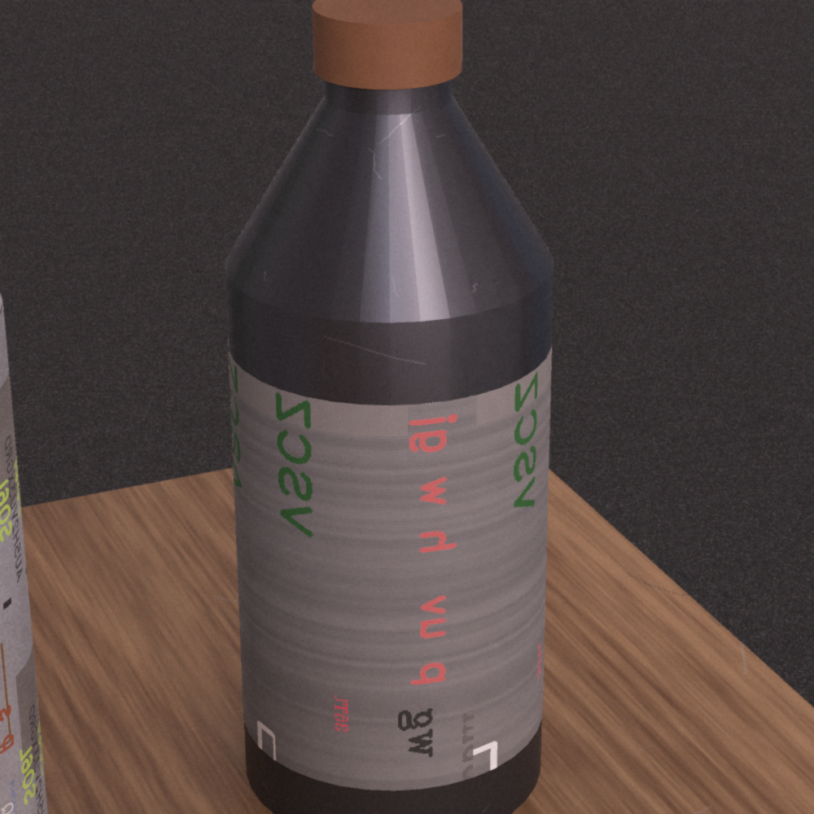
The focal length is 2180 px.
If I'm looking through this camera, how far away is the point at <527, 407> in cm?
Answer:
around 45.0cm
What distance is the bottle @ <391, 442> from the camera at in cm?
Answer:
around 43.7cm
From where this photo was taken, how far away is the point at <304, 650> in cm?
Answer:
around 46.3cm
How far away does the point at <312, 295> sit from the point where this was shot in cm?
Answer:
around 43.0cm
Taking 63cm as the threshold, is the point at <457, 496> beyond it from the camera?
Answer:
no
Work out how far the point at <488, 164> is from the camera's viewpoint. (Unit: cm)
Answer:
around 44.4cm
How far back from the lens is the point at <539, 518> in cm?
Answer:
around 46.8cm
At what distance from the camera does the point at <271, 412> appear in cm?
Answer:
around 44.5cm
